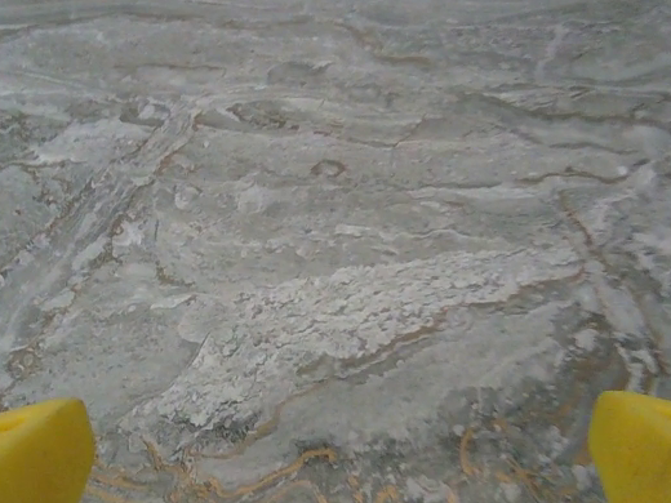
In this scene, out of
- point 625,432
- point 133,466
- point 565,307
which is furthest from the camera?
point 565,307

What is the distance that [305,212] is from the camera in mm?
207

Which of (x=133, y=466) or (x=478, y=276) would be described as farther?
(x=478, y=276)

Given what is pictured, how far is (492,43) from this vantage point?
0.27m

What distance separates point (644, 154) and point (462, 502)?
167 mm

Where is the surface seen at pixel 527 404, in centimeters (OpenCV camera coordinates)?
(5.8, 4.6, 15.4)

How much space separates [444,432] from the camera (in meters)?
0.15

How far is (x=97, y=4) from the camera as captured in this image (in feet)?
1.08

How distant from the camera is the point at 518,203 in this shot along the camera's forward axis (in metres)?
0.20

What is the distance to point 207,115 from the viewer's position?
9.81 inches

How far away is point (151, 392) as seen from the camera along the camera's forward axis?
164mm

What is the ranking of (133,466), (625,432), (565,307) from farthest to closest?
(565,307), (133,466), (625,432)

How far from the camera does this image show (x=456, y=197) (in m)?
0.21

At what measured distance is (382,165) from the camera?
0.724 ft

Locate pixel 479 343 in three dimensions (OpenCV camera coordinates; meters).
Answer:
(0.047, 0.030, 0.167)

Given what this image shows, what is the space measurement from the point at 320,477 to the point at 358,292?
0.207ft

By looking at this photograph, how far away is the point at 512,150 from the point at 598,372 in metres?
0.10

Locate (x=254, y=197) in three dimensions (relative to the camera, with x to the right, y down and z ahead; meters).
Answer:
(-0.034, -0.023, 0.213)

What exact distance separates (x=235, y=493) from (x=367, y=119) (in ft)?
0.56

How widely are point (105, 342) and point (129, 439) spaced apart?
0.04 m

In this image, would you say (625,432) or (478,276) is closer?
(625,432)

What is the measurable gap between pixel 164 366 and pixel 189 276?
0.04 metres

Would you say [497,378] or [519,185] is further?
[519,185]
